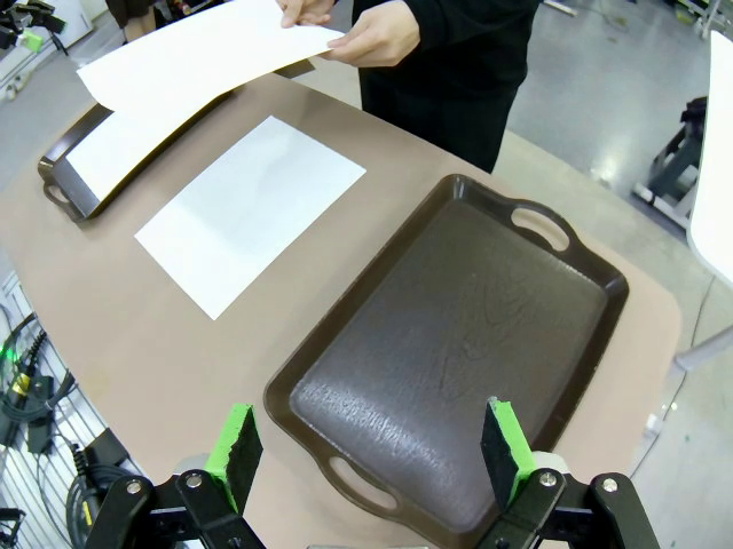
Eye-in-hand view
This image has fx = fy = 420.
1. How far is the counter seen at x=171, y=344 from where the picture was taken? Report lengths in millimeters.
441mm.
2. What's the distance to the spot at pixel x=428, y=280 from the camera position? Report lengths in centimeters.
45.0cm.
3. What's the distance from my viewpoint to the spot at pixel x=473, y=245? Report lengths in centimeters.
46.2cm.
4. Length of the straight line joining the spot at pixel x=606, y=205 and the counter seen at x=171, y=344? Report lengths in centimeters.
155.8cm.
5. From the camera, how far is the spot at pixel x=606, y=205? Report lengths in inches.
54.9in.
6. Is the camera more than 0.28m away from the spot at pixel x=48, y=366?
Yes.
